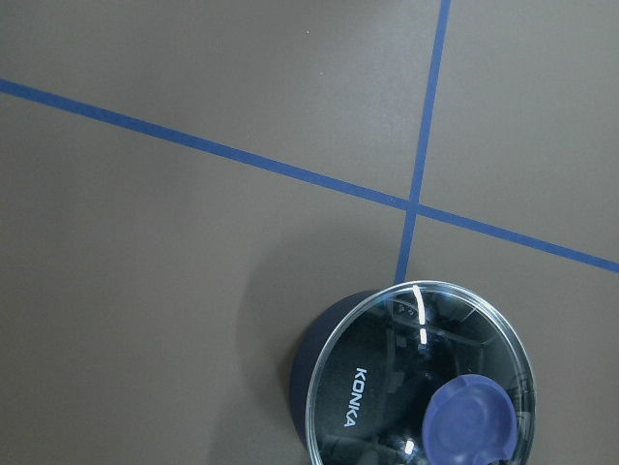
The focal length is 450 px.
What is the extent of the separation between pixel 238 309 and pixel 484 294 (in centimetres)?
23.5

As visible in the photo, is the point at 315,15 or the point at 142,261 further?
the point at 315,15

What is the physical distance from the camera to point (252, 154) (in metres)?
0.389

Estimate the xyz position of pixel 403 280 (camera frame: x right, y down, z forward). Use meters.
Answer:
(0.087, 0.042, 0.413)

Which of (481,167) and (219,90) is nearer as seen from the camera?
(219,90)

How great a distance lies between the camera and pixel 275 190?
1.280 feet

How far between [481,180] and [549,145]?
9.6cm

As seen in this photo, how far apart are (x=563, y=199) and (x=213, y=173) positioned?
0.359m

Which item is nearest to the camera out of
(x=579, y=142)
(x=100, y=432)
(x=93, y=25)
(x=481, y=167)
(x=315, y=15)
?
(x=100, y=432)

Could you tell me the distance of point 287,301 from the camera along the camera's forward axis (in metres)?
0.382

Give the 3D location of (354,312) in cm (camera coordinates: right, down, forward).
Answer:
(3.1, 5.3, 30.8)

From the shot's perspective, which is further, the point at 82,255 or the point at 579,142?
the point at 579,142

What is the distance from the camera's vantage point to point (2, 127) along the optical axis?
1.112ft

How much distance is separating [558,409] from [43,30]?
0.571 meters

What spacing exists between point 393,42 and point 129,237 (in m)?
0.305

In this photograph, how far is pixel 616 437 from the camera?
0.453m

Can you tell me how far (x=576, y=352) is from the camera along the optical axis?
17.82 inches

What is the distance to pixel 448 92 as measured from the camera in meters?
0.447

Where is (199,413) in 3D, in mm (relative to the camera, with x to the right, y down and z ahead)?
(-87, 141, 354)

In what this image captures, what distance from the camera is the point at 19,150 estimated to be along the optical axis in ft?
1.117

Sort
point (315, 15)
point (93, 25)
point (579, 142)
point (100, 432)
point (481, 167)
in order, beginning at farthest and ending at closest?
point (579, 142)
point (481, 167)
point (315, 15)
point (93, 25)
point (100, 432)

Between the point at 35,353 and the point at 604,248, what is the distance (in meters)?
0.540

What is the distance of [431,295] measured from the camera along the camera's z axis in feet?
1.092
